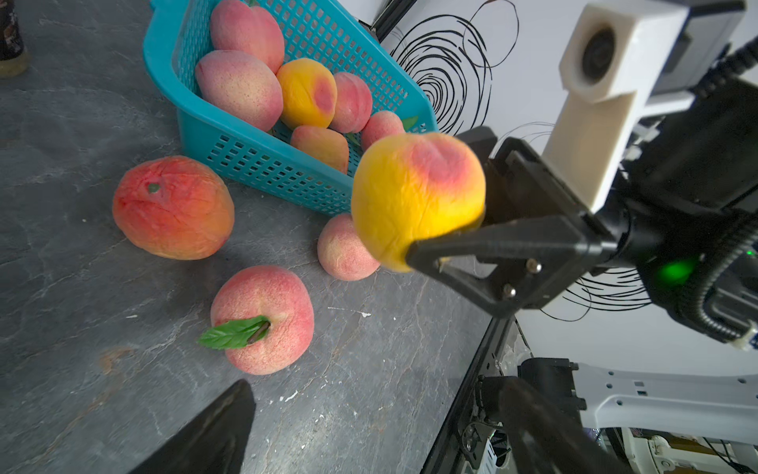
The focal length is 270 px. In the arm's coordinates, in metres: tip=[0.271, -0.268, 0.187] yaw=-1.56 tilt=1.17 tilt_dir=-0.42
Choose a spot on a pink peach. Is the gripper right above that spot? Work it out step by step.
Pink peach: pixel (267, 292)
Where the gripper would land: (214, 396)
Gap right in the image ≈ -0.001 m
Gap up in the image ≈ 0.062 m
Image right, in the arm's axes = (cos(yaw), sin(yaw)) = (cos(-1.56), sin(-1.56)) = (0.011, -1.000)
Image up, in the arm's axes = (-sin(yaw), cos(yaw)) = (1.000, 0.011)
Move = gap right · image right + gap up · image up = -0.001 · (0.011, -1.000) + 0.062 · (1.000, 0.011) = (0.062, 0.002) m
Goal = tip + move = (0.271, -0.268) + (0.062, 0.002) = (0.333, -0.266) m
Length of the move = √(0.062² + 0.002²) = 0.062 m
Lined up (within 0.02 m)? 0.062 ≥ 0.02, so no
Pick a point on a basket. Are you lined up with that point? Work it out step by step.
Basket: pixel (254, 158)
Where the gripper would land: (214, 396)
Gap right in the image ≈ -0.034 m, ignoring height (the point only appears right of the landing spot because of the viewpoint)
Gap up in the image ≈ 0.166 m
Image right, in the arm's axes = (cos(yaw), sin(yaw)) = (cos(-1.56), sin(-1.56)) = (0.011, -1.000)
Image up, in the arm's axes = (-sin(yaw), cos(yaw)) = (1.000, 0.011)
Move = gap right · image right + gap up · image up = -0.034 · (0.011, -1.000) + 0.166 · (1.000, 0.011) = (0.166, 0.036) m
Goal = tip + move = (0.271, -0.268) + (0.166, 0.036) = (0.437, -0.232) m
Length of the move = √(0.166² + 0.036²) = 0.170 m
Lined up (within 0.02 m)? 0.170 ≥ 0.02, so no
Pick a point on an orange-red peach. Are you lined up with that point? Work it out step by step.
Orange-red peach: pixel (172, 200)
Where the gripper would land: (214, 396)
Gap right in the image ≈ -0.074 m
Gap up in the image ≈ 0.103 m
Image right, in the arm's axes = (cos(yaw), sin(yaw)) = (cos(-1.56), sin(-1.56)) = (0.011, -1.000)
Image up, in the arm's axes = (-sin(yaw), cos(yaw)) = (1.000, 0.011)
Move = gap right · image right + gap up · image up = -0.074 · (0.011, -1.000) + 0.103 · (1.000, 0.011) = (0.102, 0.075) m
Goal = tip + move = (0.271, -0.268) + (0.102, 0.075) = (0.373, -0.193) m
Length of the move = √(0.102² + 0.075²) = 0.127 m
Lined up (within 0.02 m)? 0.127 ≥ 0.02, so no
